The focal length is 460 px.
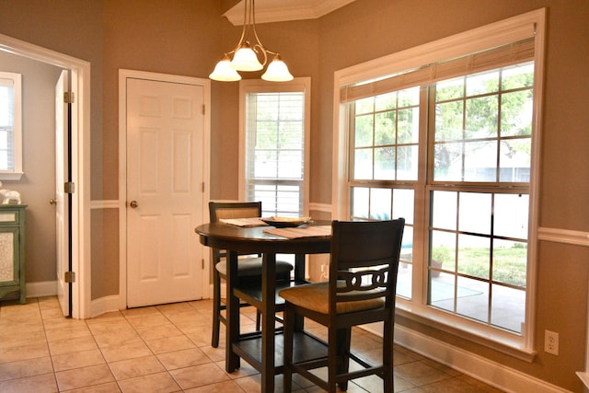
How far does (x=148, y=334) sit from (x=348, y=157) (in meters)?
2.12

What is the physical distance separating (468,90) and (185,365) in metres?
2.47

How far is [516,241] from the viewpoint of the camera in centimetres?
261

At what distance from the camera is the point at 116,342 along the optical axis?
10.8 feet

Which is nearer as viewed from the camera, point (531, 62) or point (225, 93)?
point (531, 62)

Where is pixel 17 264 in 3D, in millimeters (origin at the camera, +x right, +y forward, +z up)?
(-2543, 4254, -626)

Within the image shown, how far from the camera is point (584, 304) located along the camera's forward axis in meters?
2.23

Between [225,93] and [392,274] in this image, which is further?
[225,93]

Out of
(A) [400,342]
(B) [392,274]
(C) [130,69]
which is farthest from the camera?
(C) [130,69]

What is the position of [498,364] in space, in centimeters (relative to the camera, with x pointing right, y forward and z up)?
(116, 264, -96)

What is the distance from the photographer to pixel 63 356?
9.88 feet

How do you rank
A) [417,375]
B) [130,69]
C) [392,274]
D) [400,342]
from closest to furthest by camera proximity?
[392,274], [417,375], [400,342], [130,69]

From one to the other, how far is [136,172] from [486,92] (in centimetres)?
291

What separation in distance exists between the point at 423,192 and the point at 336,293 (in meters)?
1.33

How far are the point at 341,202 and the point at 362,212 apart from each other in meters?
0.23

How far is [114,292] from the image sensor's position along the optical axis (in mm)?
4062

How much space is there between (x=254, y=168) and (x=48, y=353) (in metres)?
2.31

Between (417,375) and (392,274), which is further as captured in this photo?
(417,375)

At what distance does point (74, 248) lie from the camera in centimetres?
383

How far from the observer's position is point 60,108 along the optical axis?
12.9ft

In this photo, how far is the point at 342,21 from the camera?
387 cm

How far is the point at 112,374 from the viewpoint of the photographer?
2.76m

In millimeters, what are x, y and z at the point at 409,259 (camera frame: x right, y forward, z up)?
(828, 3344, -452)
